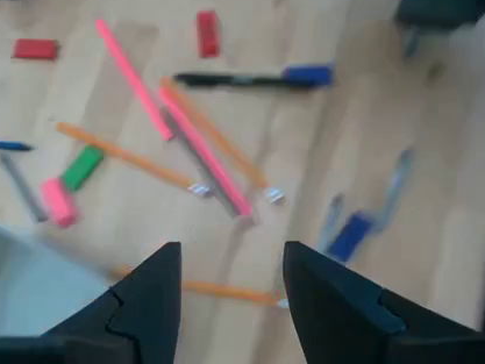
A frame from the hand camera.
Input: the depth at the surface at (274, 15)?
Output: Approximately 41.6 centimeters.
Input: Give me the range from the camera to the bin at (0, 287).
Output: Approximately 33.9 centimeters.
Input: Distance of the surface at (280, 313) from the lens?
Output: Approximately 35.0 centimeters.
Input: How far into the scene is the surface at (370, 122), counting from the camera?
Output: Approximately 39.5 centimeters.
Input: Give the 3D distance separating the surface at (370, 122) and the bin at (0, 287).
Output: Approximately 40.1 centimeters.
